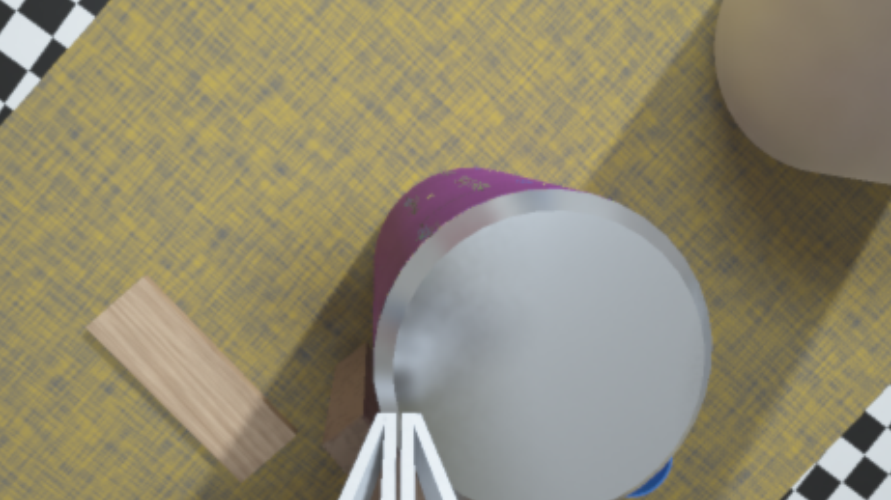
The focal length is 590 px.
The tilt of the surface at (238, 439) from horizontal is 0°.
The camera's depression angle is 77°.
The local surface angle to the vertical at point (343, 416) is 1°.
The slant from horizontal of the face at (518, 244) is 0°.
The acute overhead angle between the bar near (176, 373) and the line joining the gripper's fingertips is 48°.
